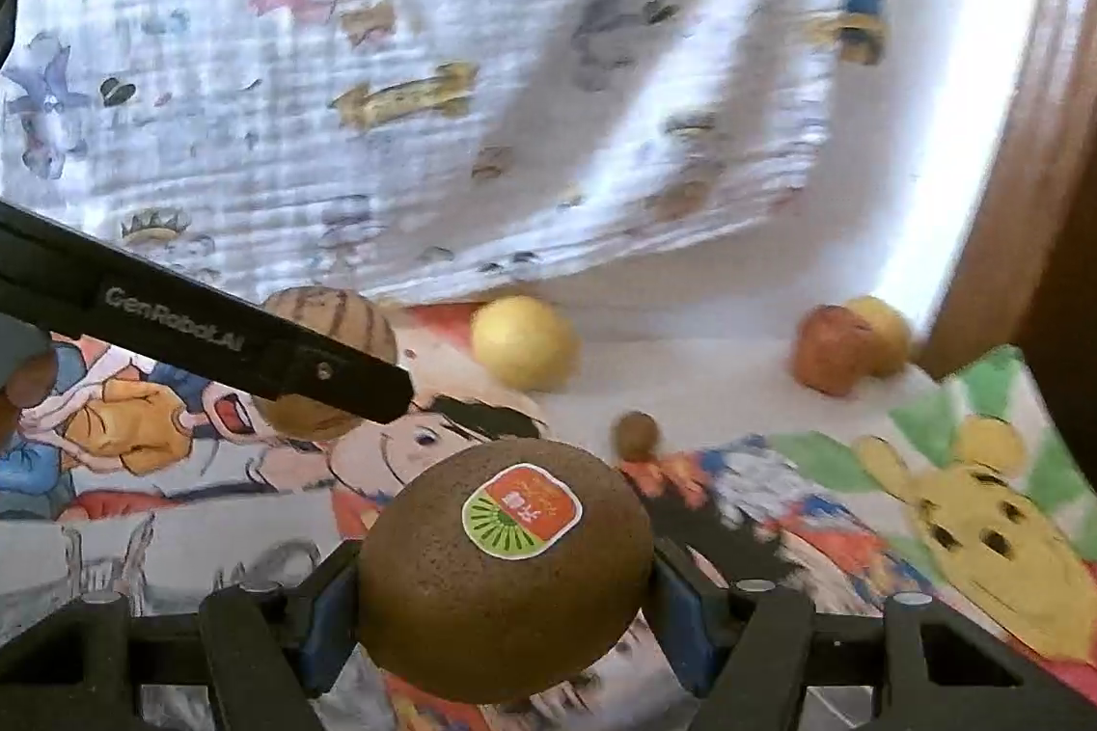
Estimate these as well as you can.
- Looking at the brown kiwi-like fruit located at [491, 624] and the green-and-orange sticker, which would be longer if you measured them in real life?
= brown kiwi-like fruit
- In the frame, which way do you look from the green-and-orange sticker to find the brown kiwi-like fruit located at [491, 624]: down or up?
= down
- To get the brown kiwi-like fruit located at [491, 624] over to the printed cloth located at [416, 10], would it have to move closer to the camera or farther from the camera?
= farther
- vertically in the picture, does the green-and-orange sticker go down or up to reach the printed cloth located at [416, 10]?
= up
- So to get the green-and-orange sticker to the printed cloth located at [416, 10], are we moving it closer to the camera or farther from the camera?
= farther
